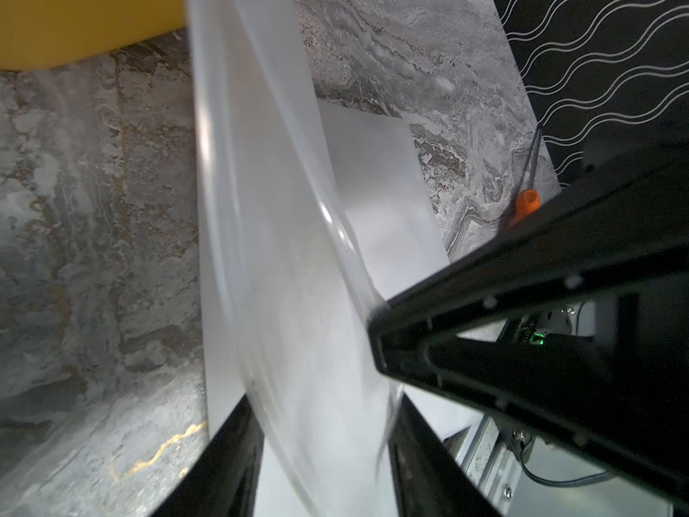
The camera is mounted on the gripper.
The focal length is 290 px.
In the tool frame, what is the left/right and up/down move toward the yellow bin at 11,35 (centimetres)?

11.1 centimetres left, 10.4 centimetres up.

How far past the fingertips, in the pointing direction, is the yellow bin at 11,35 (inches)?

~2.4 inches.

